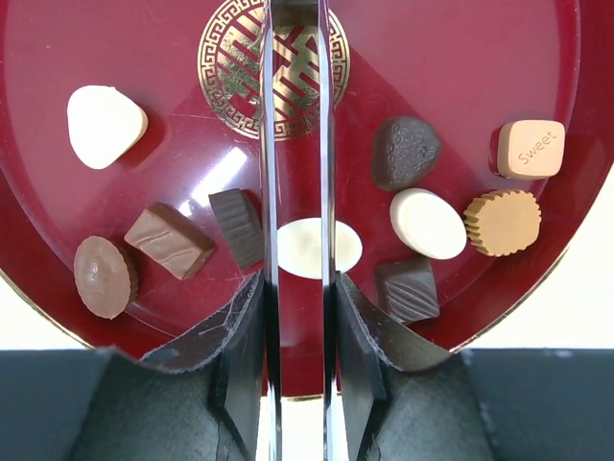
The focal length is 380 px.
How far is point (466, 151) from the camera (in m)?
0.176
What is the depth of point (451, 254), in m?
0.171
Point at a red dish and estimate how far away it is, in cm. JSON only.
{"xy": [432, 58], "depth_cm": 17.2}
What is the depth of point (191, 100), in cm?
17.5
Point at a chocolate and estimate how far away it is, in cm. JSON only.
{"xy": [417, 220], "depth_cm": 16.6}
